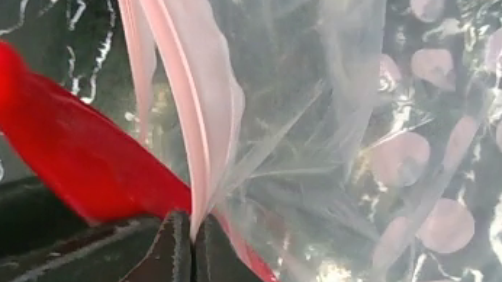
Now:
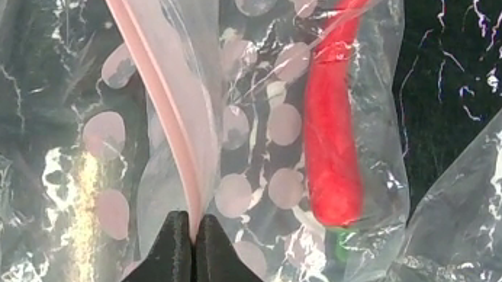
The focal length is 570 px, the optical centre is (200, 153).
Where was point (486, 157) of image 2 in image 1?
out of view
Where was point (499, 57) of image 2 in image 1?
out of view
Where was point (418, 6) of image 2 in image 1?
out of view
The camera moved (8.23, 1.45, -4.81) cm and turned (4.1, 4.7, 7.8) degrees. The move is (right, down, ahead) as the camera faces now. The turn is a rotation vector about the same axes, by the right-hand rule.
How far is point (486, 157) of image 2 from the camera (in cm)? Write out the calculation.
In image 1: out of view, so can't triangulate
Estimated depth ≈ 35.4 cm
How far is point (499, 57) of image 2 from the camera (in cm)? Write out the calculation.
In image 1: out of view, so can't triangulate
Estimated depth ≈ 35.1 cm
